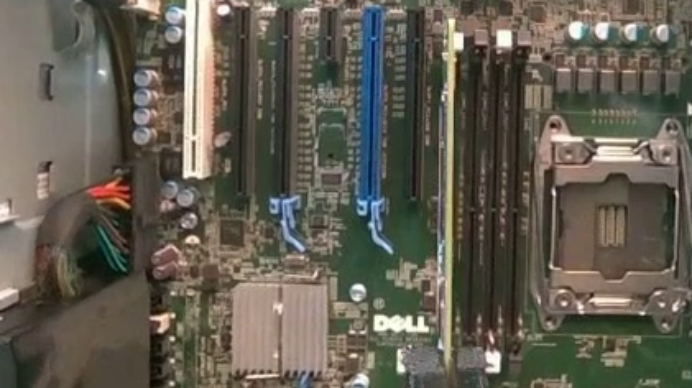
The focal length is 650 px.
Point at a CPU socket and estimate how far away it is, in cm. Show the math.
Location: (612, 222)
Opposite edges: (610, 314), (613, 138)
Size in the image = √((613 − 610)² + (314 − 138)²) = 176 px
Real size ≈ 8.4 cm
Distance = focal length × real size / size in the image = 650 × 8.4 / 176 = 31.0 cm
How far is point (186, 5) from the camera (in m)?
0.299
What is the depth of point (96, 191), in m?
0.269
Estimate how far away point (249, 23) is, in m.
0.304
